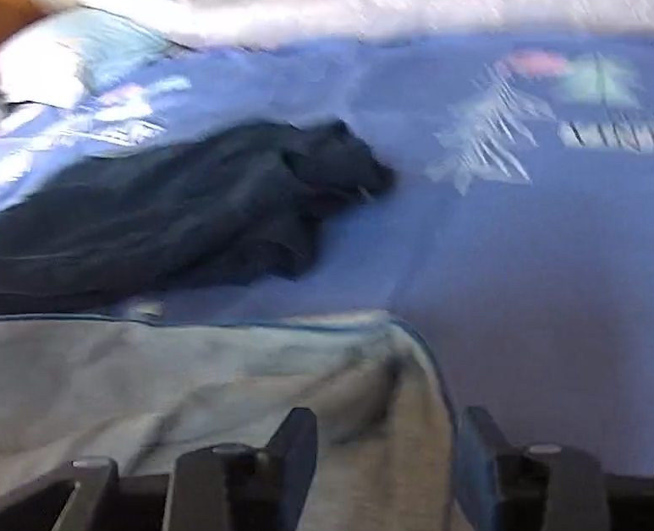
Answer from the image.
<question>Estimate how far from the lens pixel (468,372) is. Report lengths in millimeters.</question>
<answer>298 mm</answer>
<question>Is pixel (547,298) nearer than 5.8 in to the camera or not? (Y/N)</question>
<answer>N</answer>
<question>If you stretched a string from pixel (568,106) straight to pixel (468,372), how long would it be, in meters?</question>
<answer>0.332 m</answer>
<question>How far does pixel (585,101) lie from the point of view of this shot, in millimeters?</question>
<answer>529 mm</answer>
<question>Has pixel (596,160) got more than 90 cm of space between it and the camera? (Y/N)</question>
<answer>N</answer>
